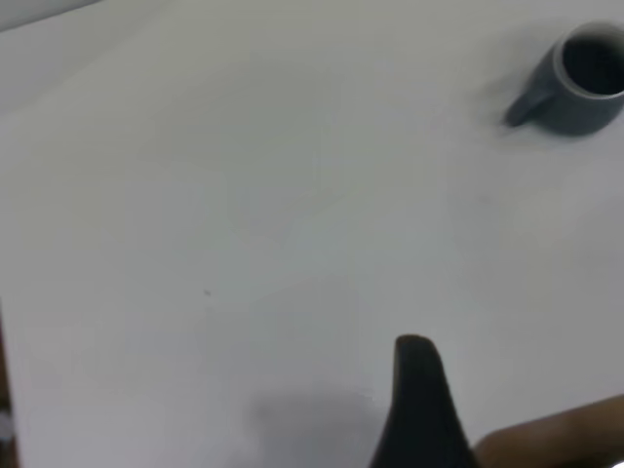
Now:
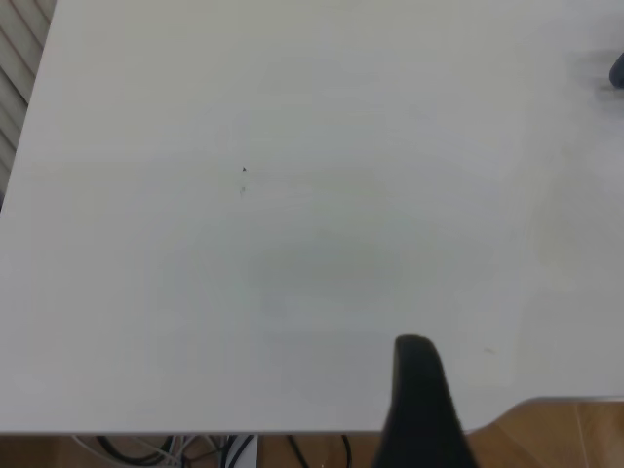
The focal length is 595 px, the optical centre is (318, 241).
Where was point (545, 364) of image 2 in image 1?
[494, 403]
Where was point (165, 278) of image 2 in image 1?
[172, 416]
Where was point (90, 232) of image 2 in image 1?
[95, 392]
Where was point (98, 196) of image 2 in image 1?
[90, 356]
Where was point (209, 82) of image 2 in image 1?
[148, 214]
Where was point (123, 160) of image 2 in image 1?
[98, 315]
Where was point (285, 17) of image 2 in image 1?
[195, 125]
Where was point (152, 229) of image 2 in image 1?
[146, 374]
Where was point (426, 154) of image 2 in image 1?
[358, 236]
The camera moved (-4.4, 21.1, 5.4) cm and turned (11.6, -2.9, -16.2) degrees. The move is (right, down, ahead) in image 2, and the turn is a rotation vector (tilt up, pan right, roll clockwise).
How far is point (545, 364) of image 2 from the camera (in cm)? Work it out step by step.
Match in image 1: (494, 403)
Lens distortion: small
With the camera's turn undone = (494, 403) rotated by (-11.6, 2.9, 16.2) degrees = (468, 598)
Parallax in y = 598 - 364 = 234 px
Pixels from centre = 598 - 241 = 357 px
Depth = (focal length * move down - pixels from centre * move ahead) / parallax = (595 * 21.1 - 357 * 5.4) / 234 = (12554.5 - 1927.8) / 234 = 10626.7 / 234 = 45.4 cm
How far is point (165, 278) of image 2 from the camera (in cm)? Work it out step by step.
Match in image 1: (172, 416)
Lens distortion: small
With the camera's turn undone = (172, 416) rotated by (-11.6, 2.9, 16.2) degrees = (130, 503)
Parallax in y = 503 - 278 = 225 px
Pixels from centre = 503 - 241 = 262 px
Depth = (focal length * move down - pixels from centre * move ahead) / parallax = (595 * 21.1 - 262 * 5.4) / 225 = (12554.5 - 1414.8) / 225 = 11139.7 / 225 = 49.5 cm
